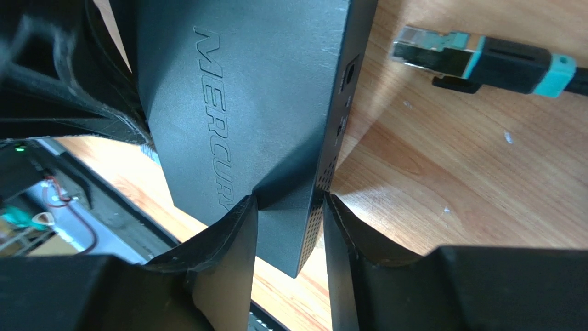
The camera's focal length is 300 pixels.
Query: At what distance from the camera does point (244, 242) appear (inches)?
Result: 4.1 inches
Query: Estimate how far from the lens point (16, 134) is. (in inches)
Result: 5.1 inches
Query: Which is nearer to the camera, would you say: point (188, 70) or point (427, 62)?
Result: point (427, 62)
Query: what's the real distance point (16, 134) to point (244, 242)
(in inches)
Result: 4.6 inches
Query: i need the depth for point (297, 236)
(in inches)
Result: 5.8 inches
